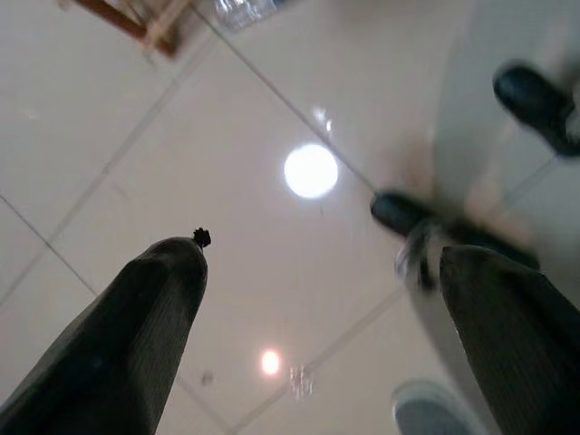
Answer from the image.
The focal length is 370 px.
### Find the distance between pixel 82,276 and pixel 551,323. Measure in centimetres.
94.8 centimetres

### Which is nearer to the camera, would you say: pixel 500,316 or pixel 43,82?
pixel 500,316

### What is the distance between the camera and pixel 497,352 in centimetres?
7.5 centimetres

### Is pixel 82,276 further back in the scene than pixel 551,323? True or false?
true

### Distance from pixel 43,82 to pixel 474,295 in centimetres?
99.2 centimetres

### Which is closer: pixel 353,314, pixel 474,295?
pixel 474,295

